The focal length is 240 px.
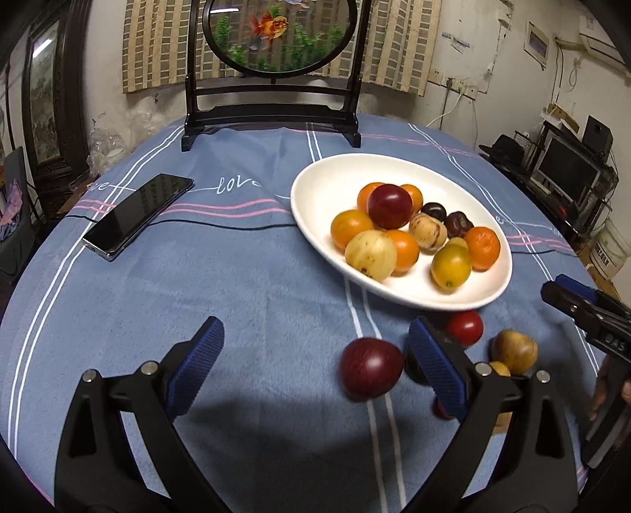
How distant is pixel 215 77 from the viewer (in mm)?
756

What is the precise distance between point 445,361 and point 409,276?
0.137 metres

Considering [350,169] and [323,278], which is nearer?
[323,278]

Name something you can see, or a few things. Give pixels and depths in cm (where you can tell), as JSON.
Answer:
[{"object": "brown-yellow fruit", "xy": [515, 351]}, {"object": "small red fruit", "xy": [465, 326], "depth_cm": 15.0}]

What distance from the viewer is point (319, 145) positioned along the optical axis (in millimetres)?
430

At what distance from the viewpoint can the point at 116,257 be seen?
0.603ft

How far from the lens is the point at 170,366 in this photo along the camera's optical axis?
67 millimetres

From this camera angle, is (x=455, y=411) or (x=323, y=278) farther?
(x=323, y=278)

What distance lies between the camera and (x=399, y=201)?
19.0 centimetres

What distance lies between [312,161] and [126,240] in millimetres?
283

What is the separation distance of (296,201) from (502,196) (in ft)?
1.393

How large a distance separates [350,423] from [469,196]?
313 millimetres

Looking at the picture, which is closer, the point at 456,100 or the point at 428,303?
the point at 428,303

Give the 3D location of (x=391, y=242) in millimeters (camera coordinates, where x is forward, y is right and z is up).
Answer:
(172, 56, 6)

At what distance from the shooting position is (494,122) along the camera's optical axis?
1012mm

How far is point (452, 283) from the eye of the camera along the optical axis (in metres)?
0.177

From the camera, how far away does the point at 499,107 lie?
941mm

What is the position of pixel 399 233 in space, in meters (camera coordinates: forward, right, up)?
(0.194, 0.071, 0.014)
